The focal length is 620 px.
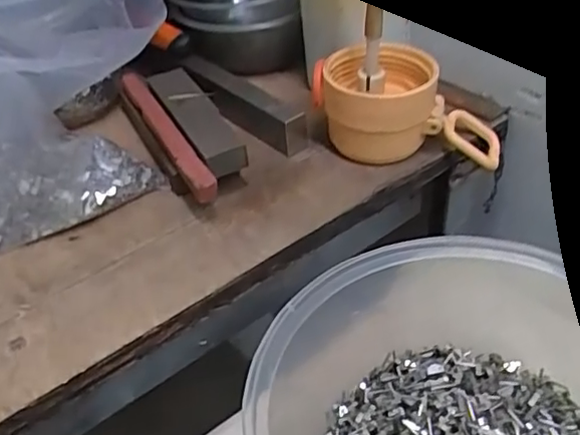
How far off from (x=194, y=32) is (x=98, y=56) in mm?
147

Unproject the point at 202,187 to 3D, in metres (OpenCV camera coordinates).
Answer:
(-0.045, -0.015, 0.317)

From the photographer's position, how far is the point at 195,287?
0.296 metres

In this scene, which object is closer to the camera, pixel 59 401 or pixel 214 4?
pixel 59 401

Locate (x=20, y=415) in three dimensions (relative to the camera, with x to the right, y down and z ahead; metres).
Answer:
(-0.112, 0.082, 0.256)

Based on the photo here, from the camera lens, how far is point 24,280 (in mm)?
310

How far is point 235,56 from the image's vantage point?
0.412 metres

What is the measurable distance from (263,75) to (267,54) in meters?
0.025

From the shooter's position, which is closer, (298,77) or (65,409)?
(65,409)

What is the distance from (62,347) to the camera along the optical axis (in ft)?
0.908

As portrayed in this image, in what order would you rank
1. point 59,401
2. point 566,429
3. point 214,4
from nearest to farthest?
point 566,429, point 59,401, point 214,4

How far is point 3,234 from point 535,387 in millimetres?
270

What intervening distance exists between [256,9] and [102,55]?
0.490 feet

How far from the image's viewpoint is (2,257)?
0.326 m

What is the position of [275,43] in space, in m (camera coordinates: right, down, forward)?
(-0.010, -0.117, 0.415)

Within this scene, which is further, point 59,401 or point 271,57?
point 271,57

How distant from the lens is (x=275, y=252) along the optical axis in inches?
12.23

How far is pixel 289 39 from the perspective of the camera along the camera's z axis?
418 millimetres

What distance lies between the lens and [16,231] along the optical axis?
331mm

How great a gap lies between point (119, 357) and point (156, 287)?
0.039 meters

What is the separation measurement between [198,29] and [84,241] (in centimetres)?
16.6

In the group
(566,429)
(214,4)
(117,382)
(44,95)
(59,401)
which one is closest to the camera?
(566,429)

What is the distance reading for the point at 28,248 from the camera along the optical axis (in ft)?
1.080
